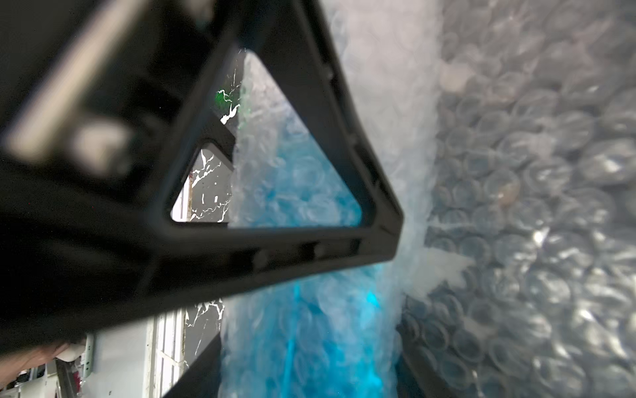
Operator: Is the bubble wrap near (533,172) leftward or rightward of the gripper?
Robot: Right.
Operator: I'd like the distance from the camera to the bubble wrap near (533,172). Roughly is fine. Say it as you would aloud.
Robot: Seven centimetres.
